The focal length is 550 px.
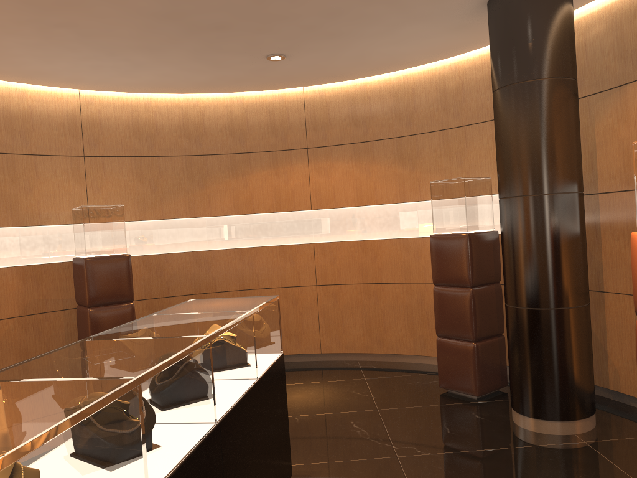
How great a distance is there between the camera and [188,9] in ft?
13.4

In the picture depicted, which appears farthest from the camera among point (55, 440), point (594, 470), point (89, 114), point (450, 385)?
point (89, 114)

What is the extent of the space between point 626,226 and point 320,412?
9.80 feet

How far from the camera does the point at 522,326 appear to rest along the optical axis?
4.16 metres

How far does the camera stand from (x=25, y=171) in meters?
5.73

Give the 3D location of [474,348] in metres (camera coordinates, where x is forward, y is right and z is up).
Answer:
(4.91, 1.39, -0.98)

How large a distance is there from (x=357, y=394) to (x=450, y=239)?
1.74 m

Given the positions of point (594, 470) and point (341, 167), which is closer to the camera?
point (594, 470)

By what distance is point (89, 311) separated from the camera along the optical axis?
5.32 meters

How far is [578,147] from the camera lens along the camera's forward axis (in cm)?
408

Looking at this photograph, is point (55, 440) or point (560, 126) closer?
point (55, 440)

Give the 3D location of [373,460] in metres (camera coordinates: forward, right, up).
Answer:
(3.84, 0.38, -1.54)

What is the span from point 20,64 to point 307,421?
412cm

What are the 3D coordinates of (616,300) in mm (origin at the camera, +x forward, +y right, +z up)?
(4557, 2459, -511)

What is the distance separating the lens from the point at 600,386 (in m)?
4.77

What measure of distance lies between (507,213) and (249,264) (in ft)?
11.3

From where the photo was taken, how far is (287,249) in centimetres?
673

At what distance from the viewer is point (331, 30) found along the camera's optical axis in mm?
4721

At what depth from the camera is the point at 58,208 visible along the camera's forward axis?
19.5ft

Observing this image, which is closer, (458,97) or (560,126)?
(560,126)

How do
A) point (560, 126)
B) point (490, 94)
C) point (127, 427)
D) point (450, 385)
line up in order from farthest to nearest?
point (490, 94)
point (450, 385)
point (560, 126)
point (127, 427)

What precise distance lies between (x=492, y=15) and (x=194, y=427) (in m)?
3.71

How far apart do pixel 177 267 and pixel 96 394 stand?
515 centimetres
